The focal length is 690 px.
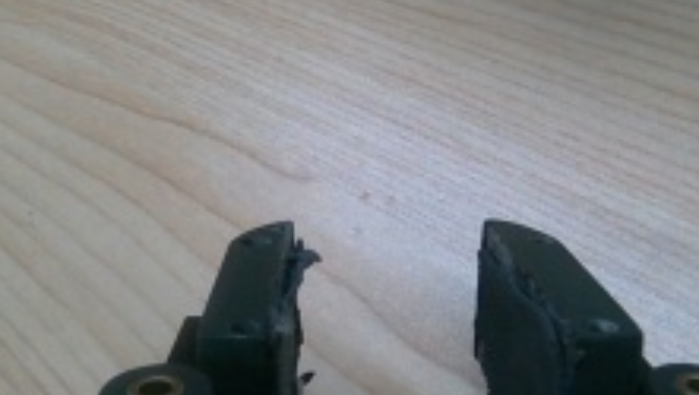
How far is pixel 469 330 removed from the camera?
0.124 m

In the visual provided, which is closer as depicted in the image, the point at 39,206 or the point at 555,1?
the point at 555,1

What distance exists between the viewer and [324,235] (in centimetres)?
14.2

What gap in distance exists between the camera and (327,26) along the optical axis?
16.5 cm

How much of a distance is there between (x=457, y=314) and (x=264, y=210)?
0.161 ft

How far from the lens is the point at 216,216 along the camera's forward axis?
0.504 ft

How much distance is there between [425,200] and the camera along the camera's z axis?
13.8 cm

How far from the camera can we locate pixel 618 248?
0.399ft

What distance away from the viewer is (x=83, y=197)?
17.0 cm

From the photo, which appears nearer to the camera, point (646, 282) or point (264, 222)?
point (646, 282)

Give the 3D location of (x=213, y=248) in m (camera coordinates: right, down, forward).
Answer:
(-0.030, 0.011, 0.150)

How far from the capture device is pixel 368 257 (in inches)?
5.39

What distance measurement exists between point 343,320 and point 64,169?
0.090 m

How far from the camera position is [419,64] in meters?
0.152

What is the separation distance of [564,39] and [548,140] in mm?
23

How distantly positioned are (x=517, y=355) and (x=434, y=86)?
77 mm

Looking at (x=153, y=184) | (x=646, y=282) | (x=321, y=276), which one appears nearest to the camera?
(x=646, y=282)

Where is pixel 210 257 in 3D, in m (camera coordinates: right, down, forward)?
(-0.031, 0.013, 0.150)

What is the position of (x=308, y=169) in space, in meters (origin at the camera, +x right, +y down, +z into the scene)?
(-0.009, -0.006, 0.151)

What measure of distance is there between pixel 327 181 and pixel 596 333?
0.084 metres

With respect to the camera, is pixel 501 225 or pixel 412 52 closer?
pixel 501 225

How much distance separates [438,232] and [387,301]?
17 mm

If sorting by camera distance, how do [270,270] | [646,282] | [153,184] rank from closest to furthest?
[270,270] < [646,282] < [153,184]
